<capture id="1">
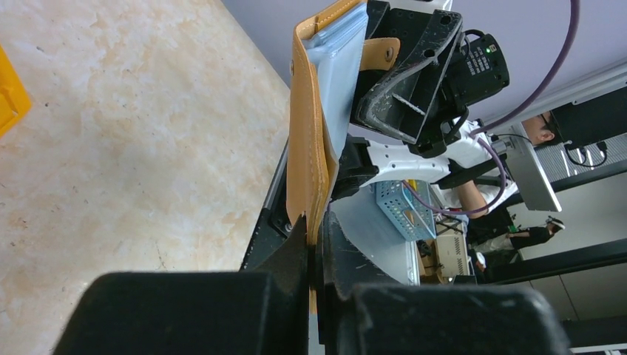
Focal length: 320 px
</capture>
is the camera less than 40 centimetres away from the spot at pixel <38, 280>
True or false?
true
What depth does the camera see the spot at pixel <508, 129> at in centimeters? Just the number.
93.1
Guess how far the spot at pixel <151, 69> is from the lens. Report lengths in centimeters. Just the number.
40.4
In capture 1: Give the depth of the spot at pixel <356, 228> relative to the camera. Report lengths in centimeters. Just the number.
71.5
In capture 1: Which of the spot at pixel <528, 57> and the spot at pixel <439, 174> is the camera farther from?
spot at pixel <528, 57>
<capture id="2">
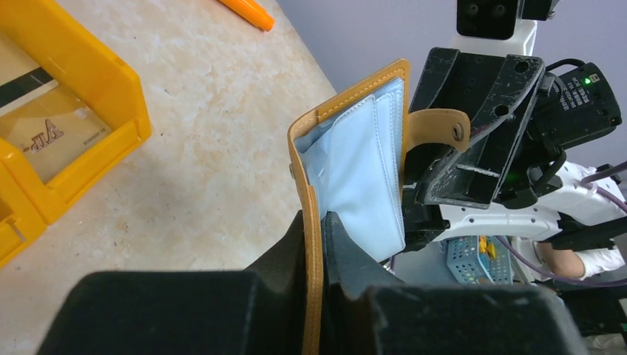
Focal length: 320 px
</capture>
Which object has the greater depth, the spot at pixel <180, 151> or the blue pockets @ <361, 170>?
spot at pixel <180, 151>
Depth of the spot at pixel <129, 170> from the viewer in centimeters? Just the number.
31.5
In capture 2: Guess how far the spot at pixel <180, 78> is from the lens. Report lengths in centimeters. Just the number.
40.2
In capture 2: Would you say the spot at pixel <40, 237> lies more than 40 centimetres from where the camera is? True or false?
false
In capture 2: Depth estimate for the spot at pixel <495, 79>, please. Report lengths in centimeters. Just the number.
21.5
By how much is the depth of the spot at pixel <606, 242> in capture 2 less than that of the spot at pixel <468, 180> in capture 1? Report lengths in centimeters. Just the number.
13.2
